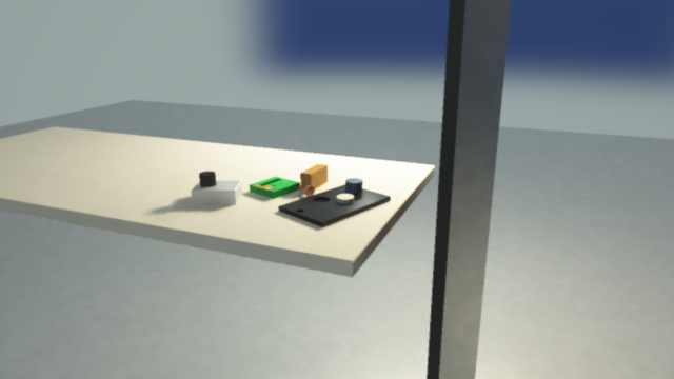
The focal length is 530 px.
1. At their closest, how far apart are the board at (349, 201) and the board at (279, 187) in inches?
2.5
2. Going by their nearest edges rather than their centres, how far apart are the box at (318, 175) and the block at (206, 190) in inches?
5.1
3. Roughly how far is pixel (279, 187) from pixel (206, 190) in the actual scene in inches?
6.2
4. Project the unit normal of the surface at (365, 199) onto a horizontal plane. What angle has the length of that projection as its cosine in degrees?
89
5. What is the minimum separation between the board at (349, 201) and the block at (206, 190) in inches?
4.0
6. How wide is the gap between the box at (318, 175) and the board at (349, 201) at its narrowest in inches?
1.4
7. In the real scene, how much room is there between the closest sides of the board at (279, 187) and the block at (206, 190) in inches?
0.8
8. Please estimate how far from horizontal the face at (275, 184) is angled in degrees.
1
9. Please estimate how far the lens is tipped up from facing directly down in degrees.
71
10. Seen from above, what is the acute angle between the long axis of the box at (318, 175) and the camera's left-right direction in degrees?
65
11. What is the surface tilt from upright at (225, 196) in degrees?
3
